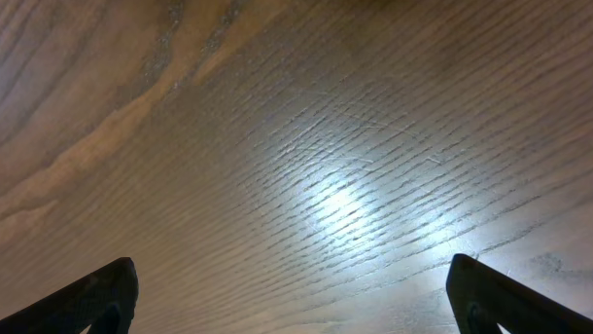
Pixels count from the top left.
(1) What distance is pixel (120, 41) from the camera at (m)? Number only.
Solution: 0.156
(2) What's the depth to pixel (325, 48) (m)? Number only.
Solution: 0.143
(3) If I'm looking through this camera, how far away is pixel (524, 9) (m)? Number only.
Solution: 0.125
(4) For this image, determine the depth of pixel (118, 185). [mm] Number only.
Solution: 196
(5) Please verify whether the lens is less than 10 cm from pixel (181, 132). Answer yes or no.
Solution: No.
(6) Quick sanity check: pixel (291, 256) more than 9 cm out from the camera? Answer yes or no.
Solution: Yes.
